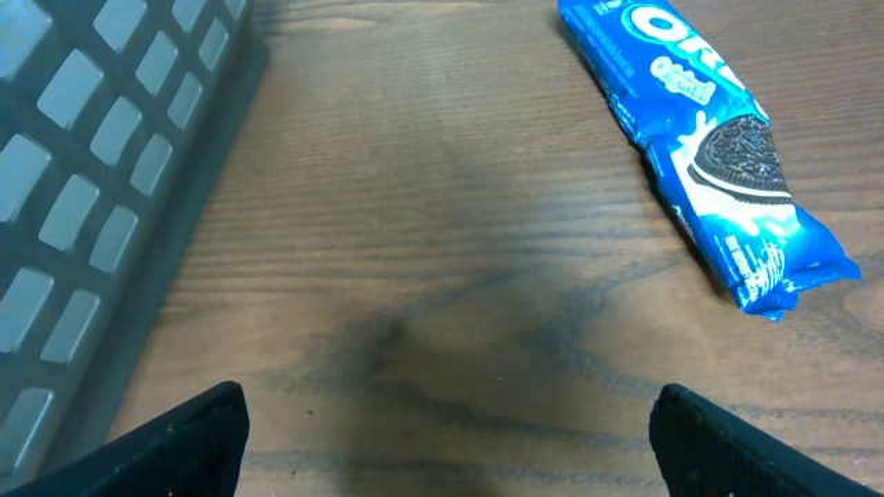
Aligning with the large grey plastic basket @ 130,73. Lateral correction? Vertical correction? (in m)
Answer: left by 0.120 meters, then up by 0.058 meters
what's the side-to-side gap from the fingers to the oreo pack @ 688,112
(in m)
Answer: right by 0.108 meters
What is the forward (approach-axis) distance from the jaw tips to the large grey plastic basket @ 130,73? (in m)
Answer: around 0.110 meters
If we only count the gripper's forward direction, how far is the oreo pack @ 688,112 from the fingertips? (in m)
Answer: around 0.133 meters
